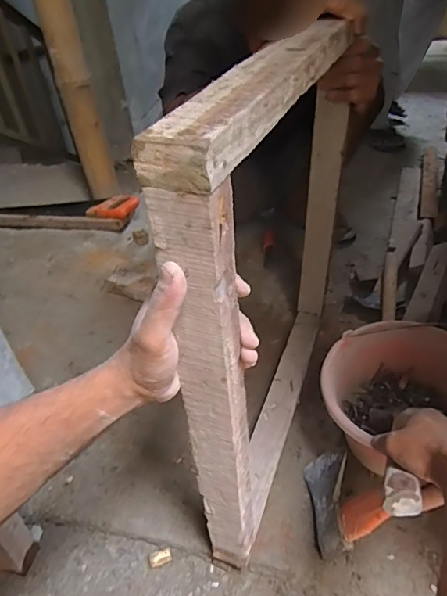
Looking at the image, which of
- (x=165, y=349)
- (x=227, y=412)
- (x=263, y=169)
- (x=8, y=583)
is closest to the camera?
(x=165, y=349)

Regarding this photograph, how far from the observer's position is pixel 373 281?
42.03 inches

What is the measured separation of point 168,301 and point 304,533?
20.02 inches

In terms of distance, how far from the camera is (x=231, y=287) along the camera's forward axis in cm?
36.9

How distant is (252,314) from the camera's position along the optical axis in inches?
42.54

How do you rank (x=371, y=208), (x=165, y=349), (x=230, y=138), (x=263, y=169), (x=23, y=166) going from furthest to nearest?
1. (x=23, y=166)
2. (x=371, y=208)
3. (x=263, y=169)
4. (x=165, y=349)
5. (x=230, y=138)

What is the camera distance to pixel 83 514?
2.390 feet

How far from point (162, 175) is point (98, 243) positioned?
42.09 inches

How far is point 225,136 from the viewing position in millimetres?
300

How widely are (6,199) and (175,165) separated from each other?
1.440 metres

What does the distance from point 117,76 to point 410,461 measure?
1.242 metres

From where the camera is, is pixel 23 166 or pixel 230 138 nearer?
pixel 230 138

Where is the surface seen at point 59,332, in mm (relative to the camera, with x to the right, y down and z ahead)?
(-385, 79, 1065)

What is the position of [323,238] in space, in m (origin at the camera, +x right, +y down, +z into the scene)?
(0.191, -0.112, 0.864)

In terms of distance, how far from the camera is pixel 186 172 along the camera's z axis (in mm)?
288

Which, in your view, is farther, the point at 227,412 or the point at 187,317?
the point at 227,412

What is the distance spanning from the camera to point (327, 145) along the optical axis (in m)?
0.764

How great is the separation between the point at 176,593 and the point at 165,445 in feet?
0.721

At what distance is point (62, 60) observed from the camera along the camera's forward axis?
3.857 ft

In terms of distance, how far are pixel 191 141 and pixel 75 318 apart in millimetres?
897

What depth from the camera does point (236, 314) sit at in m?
0.390

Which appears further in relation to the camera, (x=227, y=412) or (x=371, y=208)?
(x=371, y=208)

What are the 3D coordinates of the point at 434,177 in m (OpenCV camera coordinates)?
(0.630, -0.361, 1.363)
